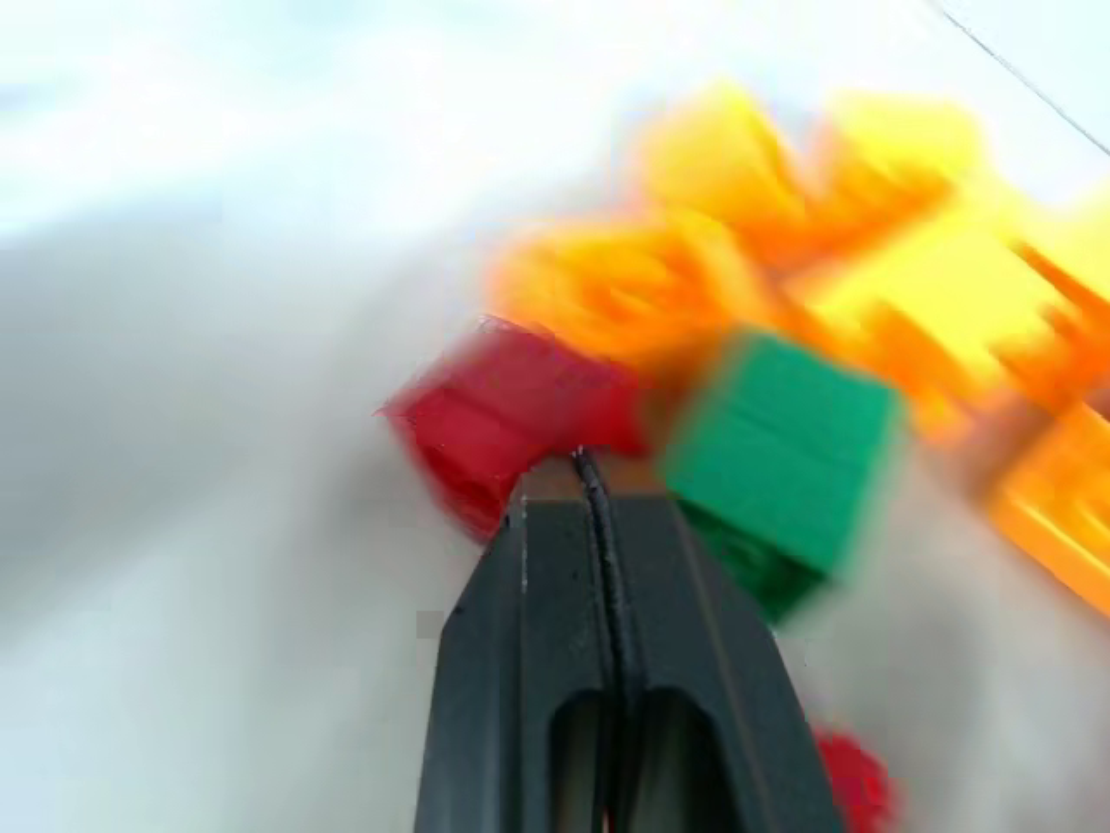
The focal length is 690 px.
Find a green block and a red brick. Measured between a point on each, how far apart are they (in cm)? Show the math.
Green block: pixel (781, 460), depth ≈ 10.3 cm
Red brick: pixel (503, 417), depth ≈ 10.1 cm
Gap across the image ≈ 4.2 cm
Depth gap = 10.3 - 10.1 = 0.2 cm
Distance = sqrt(gap across the image^2 + depth gap^2) = sqrt(4.2^2 + 0.2^2) = 4.2 cm
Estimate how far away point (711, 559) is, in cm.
6.9
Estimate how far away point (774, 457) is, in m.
0.103
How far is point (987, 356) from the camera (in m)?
0.122
